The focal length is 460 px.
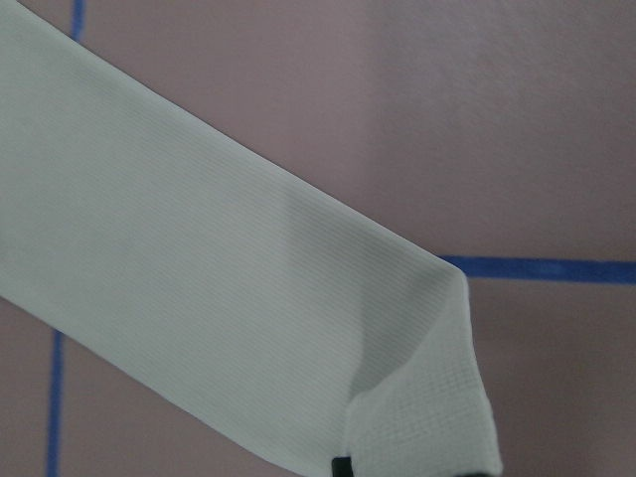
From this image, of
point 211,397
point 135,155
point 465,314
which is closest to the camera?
point 465,314

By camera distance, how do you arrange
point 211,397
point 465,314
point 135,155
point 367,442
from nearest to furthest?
point 367,442, point 465,314, point 211,397, point 135,155

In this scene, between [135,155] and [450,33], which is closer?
[450,33]

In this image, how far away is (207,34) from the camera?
26.8cm

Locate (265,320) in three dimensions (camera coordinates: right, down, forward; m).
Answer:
(-0.029, 0.045, 0.248)

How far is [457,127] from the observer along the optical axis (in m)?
0.227

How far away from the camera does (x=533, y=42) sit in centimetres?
21.9

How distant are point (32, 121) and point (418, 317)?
0.275 m

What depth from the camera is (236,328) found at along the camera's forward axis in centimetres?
25.3

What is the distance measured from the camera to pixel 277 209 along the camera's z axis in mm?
250

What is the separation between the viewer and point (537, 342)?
21.2cm

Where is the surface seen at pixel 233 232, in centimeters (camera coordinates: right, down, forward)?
(-4.8, -0.3, 25.6)

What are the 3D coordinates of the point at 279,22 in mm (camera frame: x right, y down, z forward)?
(-22, -119, 255)

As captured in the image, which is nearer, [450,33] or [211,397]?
[450,33]

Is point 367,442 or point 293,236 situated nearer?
point 367,442

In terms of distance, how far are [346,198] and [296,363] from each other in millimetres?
91

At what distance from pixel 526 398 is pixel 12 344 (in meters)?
0.306

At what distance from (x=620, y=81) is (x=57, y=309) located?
1.089 ft

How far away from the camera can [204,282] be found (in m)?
0.259

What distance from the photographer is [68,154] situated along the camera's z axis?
0.955 feet

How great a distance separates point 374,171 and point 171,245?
12.4 cm

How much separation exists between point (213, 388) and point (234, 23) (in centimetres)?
20.7

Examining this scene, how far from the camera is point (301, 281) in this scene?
9.59 inches
